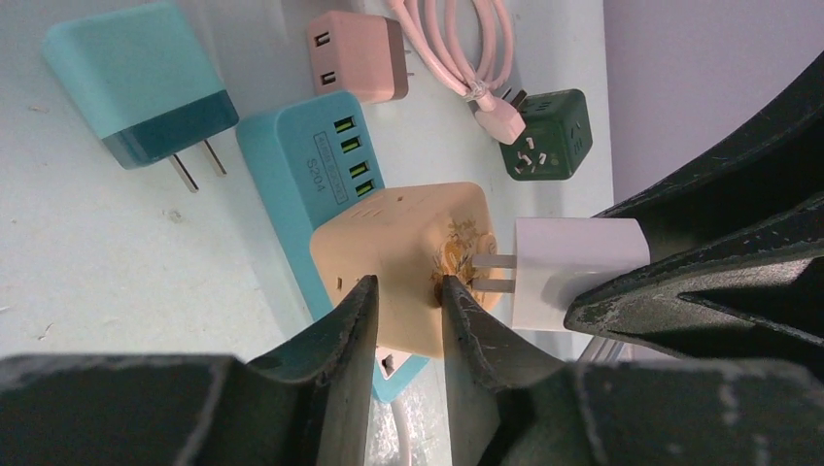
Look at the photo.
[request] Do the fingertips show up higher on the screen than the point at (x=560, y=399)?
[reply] yes
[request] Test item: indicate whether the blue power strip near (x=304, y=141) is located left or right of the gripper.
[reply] left
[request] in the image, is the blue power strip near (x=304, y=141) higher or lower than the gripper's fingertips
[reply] higher
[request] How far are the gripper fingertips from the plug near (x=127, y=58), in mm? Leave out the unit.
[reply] 116
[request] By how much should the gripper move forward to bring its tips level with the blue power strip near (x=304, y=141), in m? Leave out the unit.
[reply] 0.060
